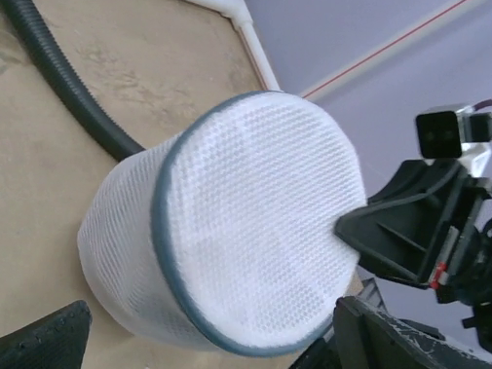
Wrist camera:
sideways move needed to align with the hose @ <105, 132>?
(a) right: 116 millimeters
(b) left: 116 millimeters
(b) left: 116 millimeters

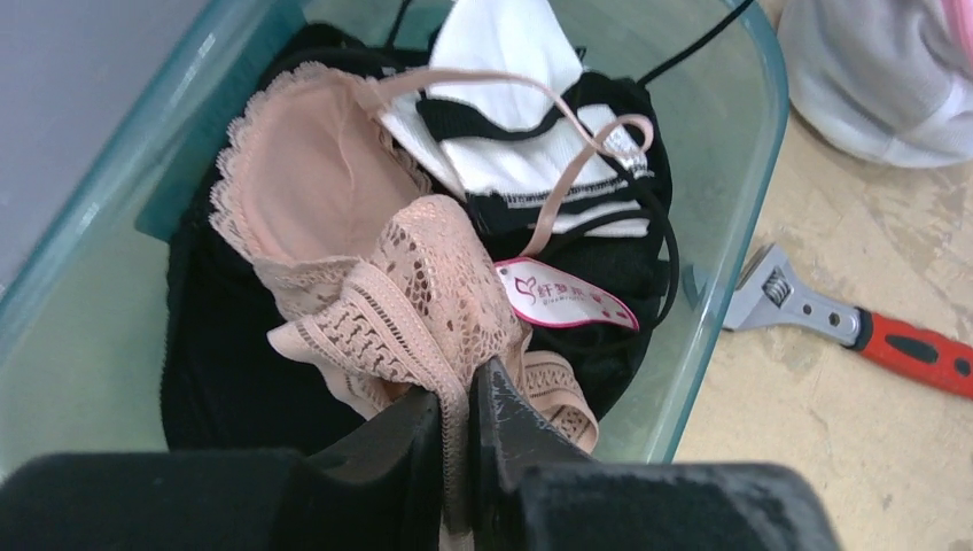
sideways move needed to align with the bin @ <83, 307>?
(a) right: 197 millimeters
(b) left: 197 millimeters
(b) left: 197 millimeters

